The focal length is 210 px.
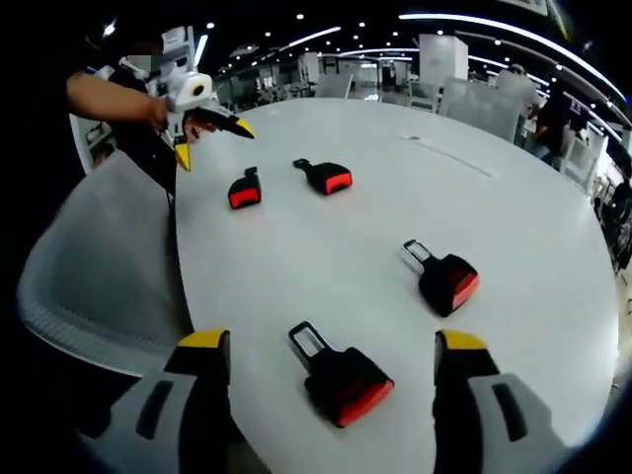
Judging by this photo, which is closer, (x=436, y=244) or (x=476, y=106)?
(x=436, y=244)

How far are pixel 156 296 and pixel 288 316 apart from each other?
0.539 feet

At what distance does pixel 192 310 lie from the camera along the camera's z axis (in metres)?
0.183

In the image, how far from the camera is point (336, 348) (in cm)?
15.1

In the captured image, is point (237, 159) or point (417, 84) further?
point (417, 84)

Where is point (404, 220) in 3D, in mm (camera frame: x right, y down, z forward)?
(103, -26, 252)

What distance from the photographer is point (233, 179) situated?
0.391 meters

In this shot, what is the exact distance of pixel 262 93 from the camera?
489.9 cm

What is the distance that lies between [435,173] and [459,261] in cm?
24.9

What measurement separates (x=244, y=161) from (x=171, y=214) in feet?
0.717

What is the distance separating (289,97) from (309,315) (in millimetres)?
6211

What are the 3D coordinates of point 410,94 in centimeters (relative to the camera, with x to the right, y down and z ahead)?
(128.1, -218.0, 232.4)

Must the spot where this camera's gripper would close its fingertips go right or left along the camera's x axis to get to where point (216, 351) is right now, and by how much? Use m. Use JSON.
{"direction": "left", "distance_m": 0.056}

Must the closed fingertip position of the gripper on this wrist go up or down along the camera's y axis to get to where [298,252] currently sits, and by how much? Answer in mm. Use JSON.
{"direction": "up", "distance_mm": 49}

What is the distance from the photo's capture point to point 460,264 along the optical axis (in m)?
0.160

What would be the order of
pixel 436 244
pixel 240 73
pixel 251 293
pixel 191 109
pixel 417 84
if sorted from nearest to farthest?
pixel 251 293 < pixel 436 244 < pixel 191 109 < pixel 417 84 < pixel 240 73

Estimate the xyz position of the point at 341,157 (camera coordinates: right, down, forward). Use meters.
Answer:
(0.036, -0.175, 0.410)

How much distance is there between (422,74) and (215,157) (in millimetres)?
5365

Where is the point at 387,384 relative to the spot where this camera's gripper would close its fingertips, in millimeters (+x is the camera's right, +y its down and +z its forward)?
(36, 28, -22)

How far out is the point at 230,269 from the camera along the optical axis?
0.722ft

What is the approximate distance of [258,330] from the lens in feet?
0.549

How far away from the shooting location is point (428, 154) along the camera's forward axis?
1.348ft

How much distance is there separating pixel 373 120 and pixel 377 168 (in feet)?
1.405

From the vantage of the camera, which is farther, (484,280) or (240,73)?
(240,73)

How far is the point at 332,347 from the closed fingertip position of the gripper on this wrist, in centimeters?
3.6

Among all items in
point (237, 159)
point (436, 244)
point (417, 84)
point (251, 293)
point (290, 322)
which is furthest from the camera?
point (417, 84)

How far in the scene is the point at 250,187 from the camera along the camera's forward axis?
11.48 inches
